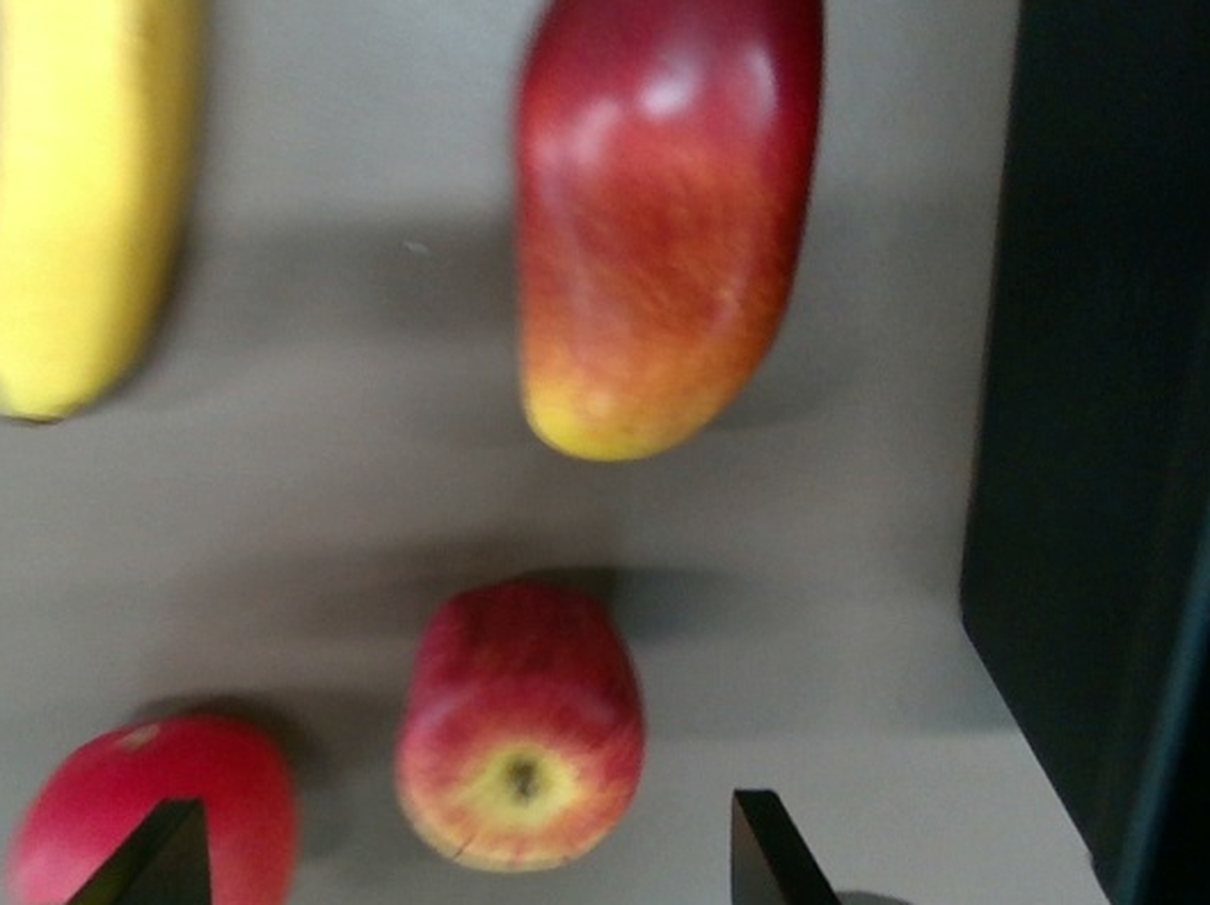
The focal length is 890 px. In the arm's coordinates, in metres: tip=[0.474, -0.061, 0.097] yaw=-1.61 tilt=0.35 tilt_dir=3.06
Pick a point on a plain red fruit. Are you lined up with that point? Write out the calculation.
Plain red fruit: at (250, 807)
Spot straight below the gripper: (499, 537)
Offset right in the picture: about -0.072 m
Offset up in the picture: about -0.068 m
Picture right, in the arm's axes = (cos(yaw), sin(yaw)) = (cos(-1.61), sin(-1.61)) = (-0.039, -0.999)
Picture up, in the arm's axes = (-sin(yaw), cos(yaw)) = (0.999, -0.039)
Move = offset right * picture right + offset up * picture up = -0.072 * (-0.039, -0.999) + (-0.068) * (0.999, -0.039) = (-0.065, 0.075) m
Target = tip + move = (0.474, -0.061) + (-0.065, 0.075) = (0.409, 0.014) m
Distance to move = sqrt((-0.065)^2 + 0.075^2) = 0.099 m
Lined up (within 0.02 m)? 0.099 >= 0.02, so no
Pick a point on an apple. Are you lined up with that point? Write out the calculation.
Apple: at (520, 725)
Spot straight below the gripper: (499, 537)
Offset right in the picture: about 0.008 m
Offset up in the picture: about -0.020 m
Picture right, in the arm's axes = (cos(yaw), sin(yaw)) = (cos(-1.61), sin(-1.61)) = (-0.039, -0.999)
Picture up, in the arm's axes = (-sin(yaw), cos(yaw)) = (0.999, -0.039)
Move = offset right * picture right + offset up * picture up = 0.008 * (-0.039, -0.999) + (-0.020) * (0.999, -0.039) = (-0.020, -0.007) m
Target = tip + move = (0.474, -0.061) + (-0.020, -0.007) = (0.454, -0.068) m
Distance to move = sqrt((-0.020)^2 + (-0.007)^2) = 0.021 m
Lined up (within 0.02 m)? 0.021 >= 0.02, so no
